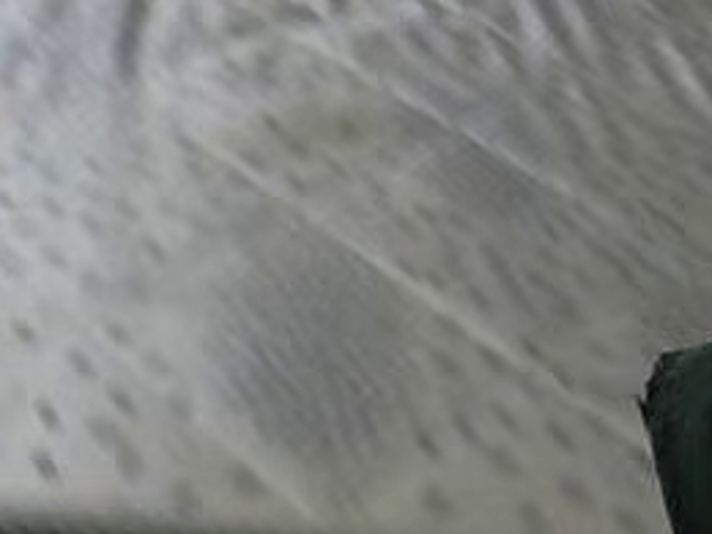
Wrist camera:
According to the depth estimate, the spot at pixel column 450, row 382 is 14 inches from the camera.
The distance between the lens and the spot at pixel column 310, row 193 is 16 inches.
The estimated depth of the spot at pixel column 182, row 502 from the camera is 12 inches.
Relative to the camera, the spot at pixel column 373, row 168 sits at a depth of 17 inches.
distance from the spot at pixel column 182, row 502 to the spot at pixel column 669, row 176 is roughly 11 inches
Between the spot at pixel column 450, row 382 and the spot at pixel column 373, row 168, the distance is 5 inches.
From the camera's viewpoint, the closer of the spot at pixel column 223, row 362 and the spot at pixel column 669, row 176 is the spot at pixel column 223, row 362.
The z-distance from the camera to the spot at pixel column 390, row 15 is 21 inches.
